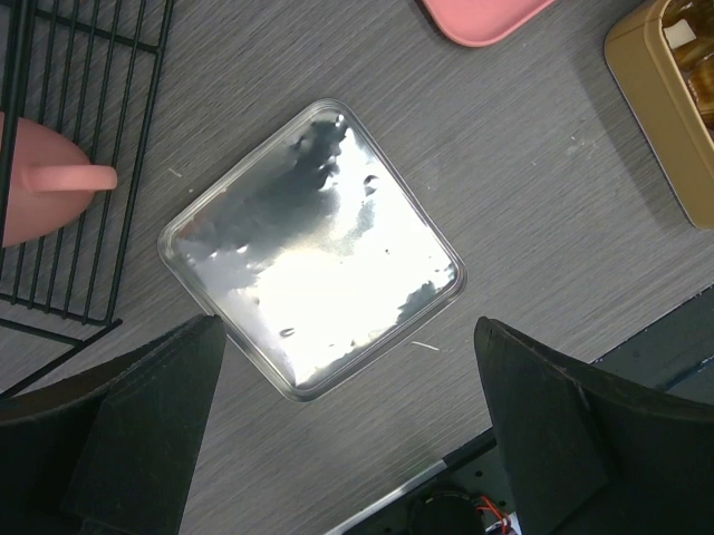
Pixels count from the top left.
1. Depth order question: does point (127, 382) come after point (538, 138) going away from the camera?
No
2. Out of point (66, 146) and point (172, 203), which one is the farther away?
point (172, 203)
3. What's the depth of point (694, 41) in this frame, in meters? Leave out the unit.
0.292
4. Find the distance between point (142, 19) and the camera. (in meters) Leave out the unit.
0.304
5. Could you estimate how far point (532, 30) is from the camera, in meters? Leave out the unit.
0.315
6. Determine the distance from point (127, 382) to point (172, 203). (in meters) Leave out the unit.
0.280
